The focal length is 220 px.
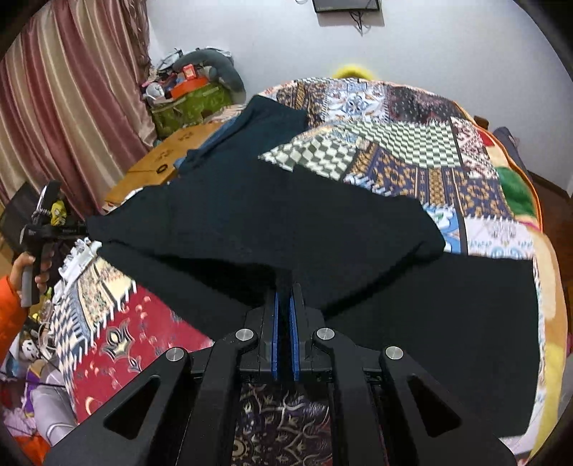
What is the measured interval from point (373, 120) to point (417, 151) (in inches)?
7.57

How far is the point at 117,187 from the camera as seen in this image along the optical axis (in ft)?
2.258

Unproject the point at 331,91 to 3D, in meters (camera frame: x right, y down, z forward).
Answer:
(0.172, -0.485, 0.607)

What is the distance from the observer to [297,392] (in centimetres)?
10.1

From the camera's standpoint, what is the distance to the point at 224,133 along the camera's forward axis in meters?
0.524

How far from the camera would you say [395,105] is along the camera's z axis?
472 mm

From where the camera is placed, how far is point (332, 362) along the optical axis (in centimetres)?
6.5

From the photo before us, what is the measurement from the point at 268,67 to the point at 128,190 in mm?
1346

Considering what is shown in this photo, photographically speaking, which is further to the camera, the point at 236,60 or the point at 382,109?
the point at 236,60

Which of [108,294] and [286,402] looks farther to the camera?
[108,294]

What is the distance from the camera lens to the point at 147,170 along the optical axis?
2.222 ft

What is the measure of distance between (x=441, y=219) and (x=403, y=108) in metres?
0.428

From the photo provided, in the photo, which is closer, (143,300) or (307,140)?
(143,300)

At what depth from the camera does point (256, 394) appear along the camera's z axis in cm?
9.9

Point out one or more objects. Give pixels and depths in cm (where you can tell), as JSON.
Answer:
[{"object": "black pants", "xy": [322, 229]}, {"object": "patchwork bedspread", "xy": [412, 154], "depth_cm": 36.8}, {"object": "dark teal garment", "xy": [265, 122], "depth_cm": 53.0}]

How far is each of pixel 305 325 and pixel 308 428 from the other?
0.070m

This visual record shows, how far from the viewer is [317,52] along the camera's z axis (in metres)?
1.071

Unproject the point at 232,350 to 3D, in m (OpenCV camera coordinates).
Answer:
(-0.016, 0.039, 0.069)
